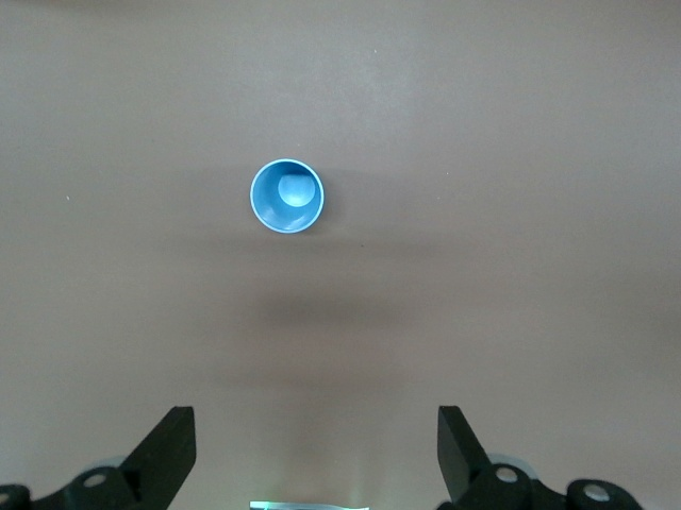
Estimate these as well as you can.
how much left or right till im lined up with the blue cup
0.065 metres to the left

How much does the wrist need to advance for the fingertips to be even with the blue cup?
0.399 metres

